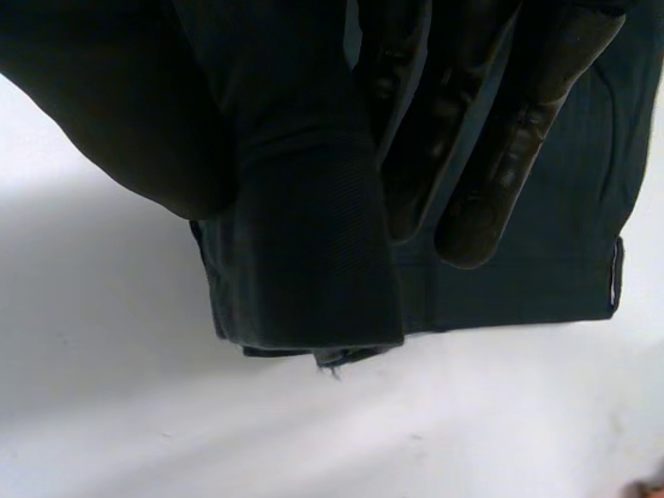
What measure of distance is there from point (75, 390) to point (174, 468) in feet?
0.181

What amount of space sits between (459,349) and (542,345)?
80 mm

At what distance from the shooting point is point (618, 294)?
1.292 ft

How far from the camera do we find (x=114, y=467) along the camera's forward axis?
195mm

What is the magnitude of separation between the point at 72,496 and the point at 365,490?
0.464 ft

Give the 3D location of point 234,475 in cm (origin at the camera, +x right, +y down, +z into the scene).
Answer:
(-4.6, 10.6, 21.9)

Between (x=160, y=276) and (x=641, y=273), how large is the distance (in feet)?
1.345

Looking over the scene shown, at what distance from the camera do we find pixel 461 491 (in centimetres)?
28.2

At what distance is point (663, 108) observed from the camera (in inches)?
19.90

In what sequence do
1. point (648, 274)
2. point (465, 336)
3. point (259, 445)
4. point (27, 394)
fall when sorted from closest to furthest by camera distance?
point (27, 394)
point (259, 445)
point (465, 336)
point (648, 274)

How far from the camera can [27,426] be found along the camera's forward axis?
183mm

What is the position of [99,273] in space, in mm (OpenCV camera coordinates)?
(-103, 11, 206)

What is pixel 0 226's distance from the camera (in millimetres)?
191

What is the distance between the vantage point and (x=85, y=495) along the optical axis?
7.42 inches

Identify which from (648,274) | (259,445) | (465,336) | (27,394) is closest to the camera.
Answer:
(27,394)

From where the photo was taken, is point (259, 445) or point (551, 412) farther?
point (551, 412)

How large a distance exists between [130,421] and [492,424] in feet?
0.720

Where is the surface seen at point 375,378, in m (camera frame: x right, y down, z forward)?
(0.024, 0.073, 0.266)

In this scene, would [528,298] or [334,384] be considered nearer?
[334,384]

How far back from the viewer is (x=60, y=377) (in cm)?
19.2

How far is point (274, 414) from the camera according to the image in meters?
0.233

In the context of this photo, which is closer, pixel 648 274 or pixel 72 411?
pixel 72 411

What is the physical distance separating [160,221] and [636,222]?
0.416 meters
